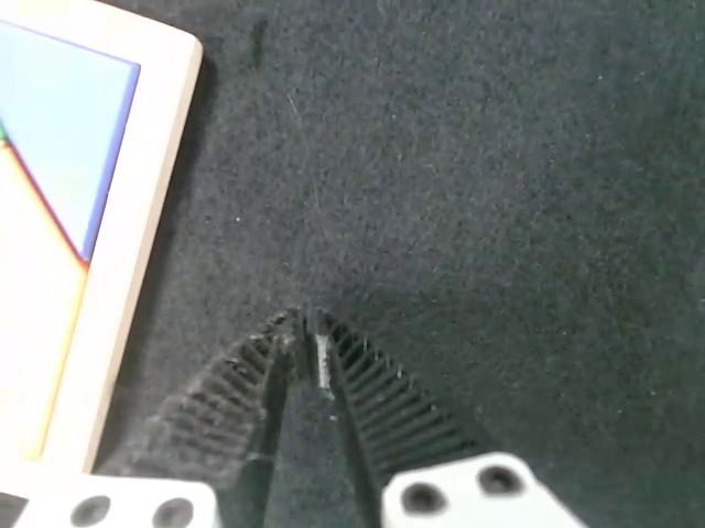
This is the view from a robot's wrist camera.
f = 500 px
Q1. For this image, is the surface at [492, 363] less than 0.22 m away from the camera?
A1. Yes.

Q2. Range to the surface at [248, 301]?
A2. 0.136 m.

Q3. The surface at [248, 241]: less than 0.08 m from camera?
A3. No.

